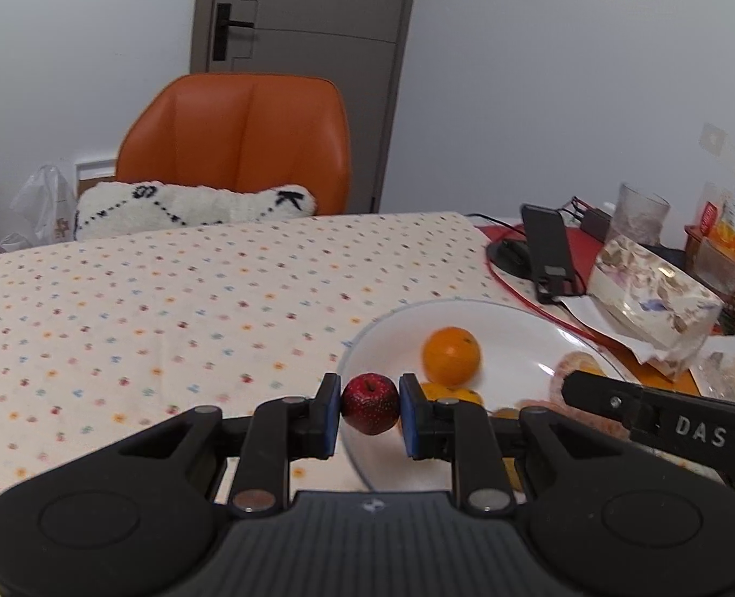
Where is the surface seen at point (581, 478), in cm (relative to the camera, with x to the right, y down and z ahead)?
(3.9, 3.3, 6.0)

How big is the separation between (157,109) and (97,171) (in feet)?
2.94

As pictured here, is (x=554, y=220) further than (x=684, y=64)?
No

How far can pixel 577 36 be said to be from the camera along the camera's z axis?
0.74m

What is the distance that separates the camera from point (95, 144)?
1.22 m

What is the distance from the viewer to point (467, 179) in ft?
4.12

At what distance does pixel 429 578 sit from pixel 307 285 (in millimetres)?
326

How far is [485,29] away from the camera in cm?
102.7

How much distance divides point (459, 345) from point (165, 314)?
8.98 inches

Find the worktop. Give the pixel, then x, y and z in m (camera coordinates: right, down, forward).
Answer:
(106, 316), at (-0.216, 0.016, 0.282)

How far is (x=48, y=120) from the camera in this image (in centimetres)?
107.0

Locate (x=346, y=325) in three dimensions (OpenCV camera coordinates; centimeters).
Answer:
(-1.7, 2.2, 31.8)

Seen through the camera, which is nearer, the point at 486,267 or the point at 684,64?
the point at 486,267

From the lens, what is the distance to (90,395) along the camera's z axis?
0.710ft

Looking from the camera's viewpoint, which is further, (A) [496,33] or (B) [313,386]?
(A) [496,33]

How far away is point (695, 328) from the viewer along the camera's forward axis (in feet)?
0.90

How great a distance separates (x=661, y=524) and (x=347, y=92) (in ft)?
5.67

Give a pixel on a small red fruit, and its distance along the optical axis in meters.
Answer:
(371, 402), 0.135 meters

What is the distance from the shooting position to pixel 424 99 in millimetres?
1414
